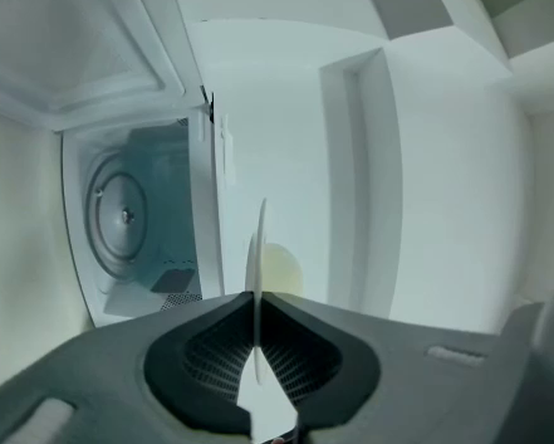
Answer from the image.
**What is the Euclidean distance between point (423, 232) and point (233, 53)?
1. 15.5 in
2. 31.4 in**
2.

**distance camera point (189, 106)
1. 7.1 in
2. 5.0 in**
1.

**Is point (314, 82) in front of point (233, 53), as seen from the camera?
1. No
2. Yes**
1.

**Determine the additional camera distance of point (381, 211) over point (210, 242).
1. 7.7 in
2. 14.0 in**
2.

